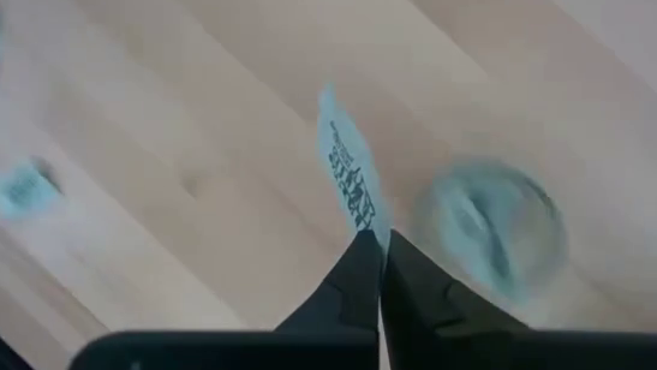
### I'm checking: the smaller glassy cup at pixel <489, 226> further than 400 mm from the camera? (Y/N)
N

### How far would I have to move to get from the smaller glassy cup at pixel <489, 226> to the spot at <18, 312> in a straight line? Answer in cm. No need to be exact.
roughly 38 cm

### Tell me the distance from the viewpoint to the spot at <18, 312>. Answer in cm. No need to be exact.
Depth: 33 cm.

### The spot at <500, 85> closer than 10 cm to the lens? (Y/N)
N

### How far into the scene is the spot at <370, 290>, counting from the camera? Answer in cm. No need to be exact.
The camera is 7 cm from the spot at <370, 290>.

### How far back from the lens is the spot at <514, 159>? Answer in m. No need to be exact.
The camera is 0.22 m from the spot at <514, 159>.

